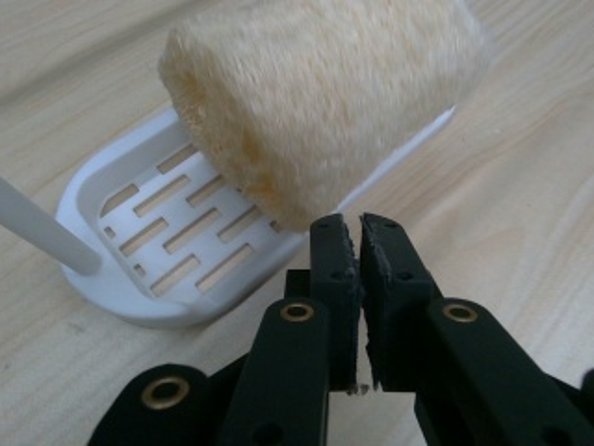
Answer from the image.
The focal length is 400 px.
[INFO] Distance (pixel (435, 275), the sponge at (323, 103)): 0.072 metres
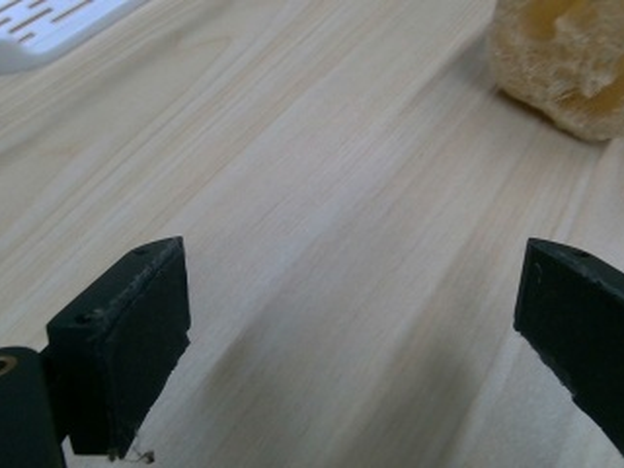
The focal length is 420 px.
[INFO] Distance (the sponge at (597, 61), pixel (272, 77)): 0.115 metres
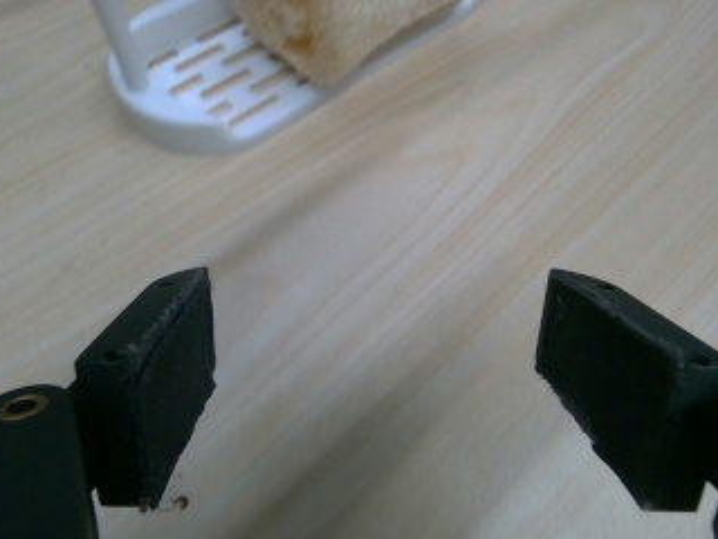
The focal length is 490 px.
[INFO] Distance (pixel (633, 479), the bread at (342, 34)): 0.152 metres
